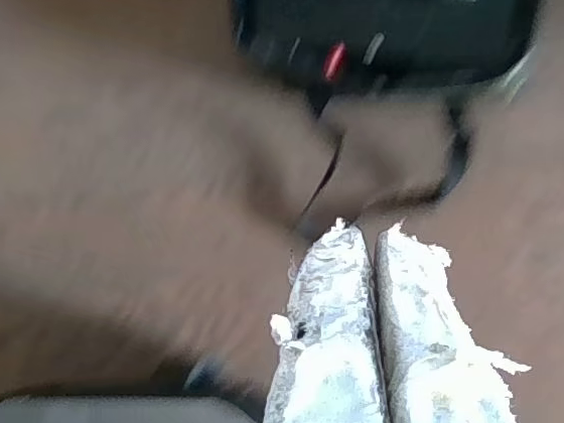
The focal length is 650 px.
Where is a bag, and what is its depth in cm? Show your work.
Pixel: (380, 9)
Opposite edges: (261, 67), (527, 67)
Span in pixels = 527 − 261 = 266 px
Actual span ≈ 25.5 cm
Depth = focal length × actual span ÷ span in pixels = 650 × 25.5 ÷ 266 = 62.3 cm
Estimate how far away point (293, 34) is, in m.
0.642
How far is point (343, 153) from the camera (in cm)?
78.3
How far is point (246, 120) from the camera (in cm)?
81.0
